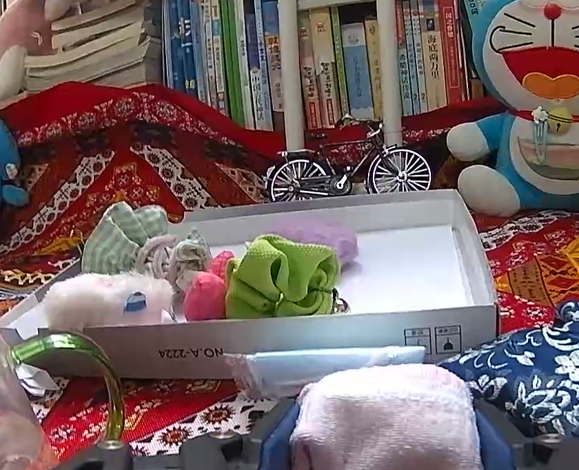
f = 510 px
In camera coordinates, the spot at pixel (79, 229) has a depth of 60.1 centimetres.
The Euclidean distance from the spot at pixel (79, 229) to the spot at pixel (67, 73) measures 20.0 centimetres.
Of the spot at pixel (560, 291) and the spot at pixel (331, 182), the shallower in depth is the spot at pixel (560, 291).
The Euclidean distance from the spot at pixel (566, 112) to the spot at pixel (560, 291) measures 19.0 centimetres.
Taking depth into account, the spot at pixel (378, 36) and the spot at pixel (331, 182) are 17.3 centimetres apart.
The distance from the camera to the spot at pixel (282, 1) is 54.7 centimetres.
In this photo, of the spot at pixel (566, 112) and the spot at pixel (67, 73), the one closer to the camera is the spot at pixel (566, 112).
The depth of the spot at pixel (378, 36) is 53.5 centimetres.
